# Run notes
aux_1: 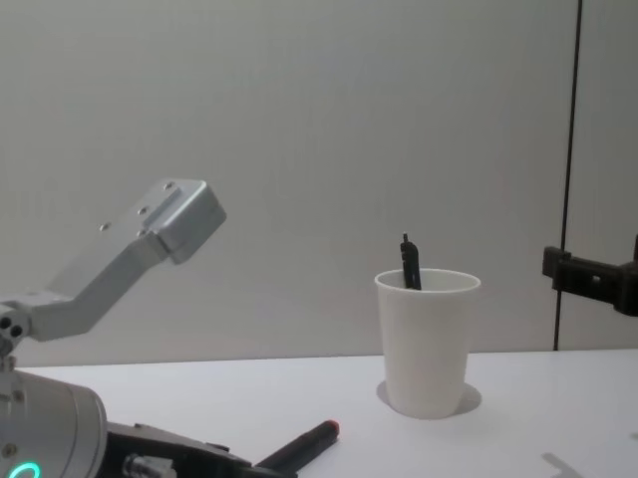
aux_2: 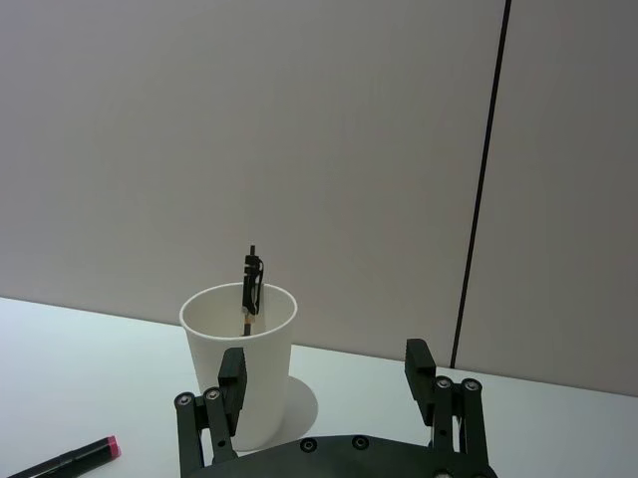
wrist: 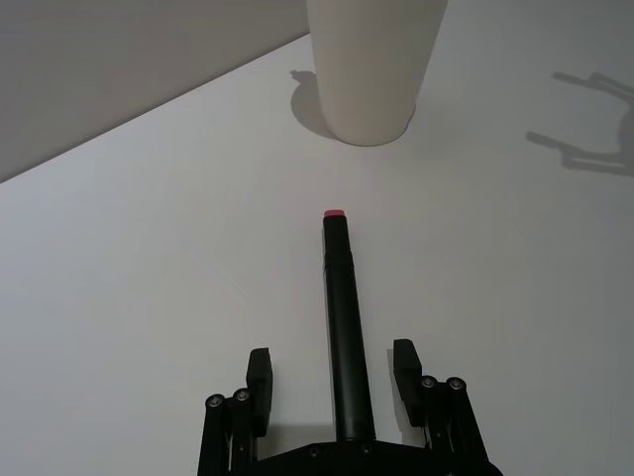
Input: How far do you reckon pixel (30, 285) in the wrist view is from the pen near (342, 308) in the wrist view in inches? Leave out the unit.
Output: 6.3
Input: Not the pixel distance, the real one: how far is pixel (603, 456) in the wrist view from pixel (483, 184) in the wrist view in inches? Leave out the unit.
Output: 5.9
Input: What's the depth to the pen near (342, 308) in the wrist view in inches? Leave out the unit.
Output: 6.8
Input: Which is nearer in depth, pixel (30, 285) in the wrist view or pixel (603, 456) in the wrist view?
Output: pixel (603, 456) in the wrist view
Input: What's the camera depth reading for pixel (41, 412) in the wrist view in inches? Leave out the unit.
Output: 6.4
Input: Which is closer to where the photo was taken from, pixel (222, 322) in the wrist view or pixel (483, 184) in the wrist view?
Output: pixel (222, 322) in the wrist view
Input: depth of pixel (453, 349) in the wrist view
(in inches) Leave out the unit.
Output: 7.1
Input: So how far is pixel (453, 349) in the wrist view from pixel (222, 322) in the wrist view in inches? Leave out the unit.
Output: 4.3
